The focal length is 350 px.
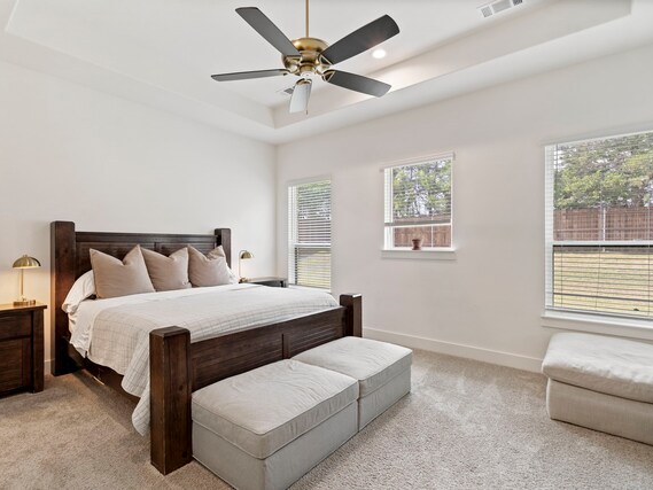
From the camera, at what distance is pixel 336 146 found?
16.5 feet

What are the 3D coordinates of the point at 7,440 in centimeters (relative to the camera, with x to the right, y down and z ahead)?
(-205, 125, 218)

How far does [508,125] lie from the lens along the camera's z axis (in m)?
3.66

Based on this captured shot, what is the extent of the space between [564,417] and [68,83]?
5189 mm

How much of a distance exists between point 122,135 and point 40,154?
2.72 feet

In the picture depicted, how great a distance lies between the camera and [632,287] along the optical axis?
3.16 meters

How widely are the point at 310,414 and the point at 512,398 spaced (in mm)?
1920

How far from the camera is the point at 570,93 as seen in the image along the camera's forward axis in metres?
3.34

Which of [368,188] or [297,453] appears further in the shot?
[368,188]

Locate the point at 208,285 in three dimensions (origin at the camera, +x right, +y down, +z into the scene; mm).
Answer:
(-1365, 463, 4016)

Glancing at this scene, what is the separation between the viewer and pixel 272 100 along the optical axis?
15.2 feet

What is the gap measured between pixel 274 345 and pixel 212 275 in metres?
1.78

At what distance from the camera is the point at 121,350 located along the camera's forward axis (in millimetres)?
2307

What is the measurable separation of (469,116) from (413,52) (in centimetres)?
94

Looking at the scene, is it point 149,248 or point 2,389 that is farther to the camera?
point 149,248

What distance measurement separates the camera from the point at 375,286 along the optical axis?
465 centimetres

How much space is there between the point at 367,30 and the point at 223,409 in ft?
7.22

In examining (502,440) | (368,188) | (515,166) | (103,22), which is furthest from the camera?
(368,188)

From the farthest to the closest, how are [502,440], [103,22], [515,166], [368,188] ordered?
[368,188] → [515,166] → [103,22] → [502,440]

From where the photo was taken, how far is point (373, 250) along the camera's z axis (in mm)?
4653

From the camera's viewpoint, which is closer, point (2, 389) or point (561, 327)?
point (2, 389)

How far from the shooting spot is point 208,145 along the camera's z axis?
4.78 m

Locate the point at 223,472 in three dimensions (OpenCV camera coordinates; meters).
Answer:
(-0.54, 1.19, 1.83)
